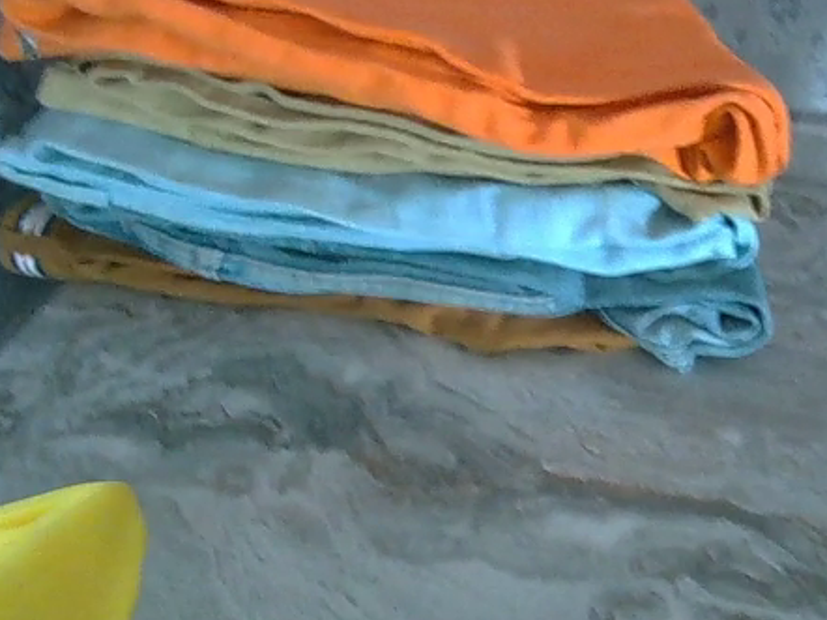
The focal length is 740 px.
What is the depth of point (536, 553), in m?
0.278
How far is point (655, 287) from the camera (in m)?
0.361
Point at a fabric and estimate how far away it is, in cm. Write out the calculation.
Location: (234, 117)
Opposite edges: (44, 78), (760, 217)
Span in the image = √((760 - 44)² + (217 - 78)²) = 729 px
True span ≈ 33.2 cm
Distance = focal length · true span / span in the image = 740 · 33.2 / 729 = 33.7 cm
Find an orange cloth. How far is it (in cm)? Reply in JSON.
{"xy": [530, 42], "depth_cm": 37.0}
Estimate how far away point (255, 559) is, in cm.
27.5
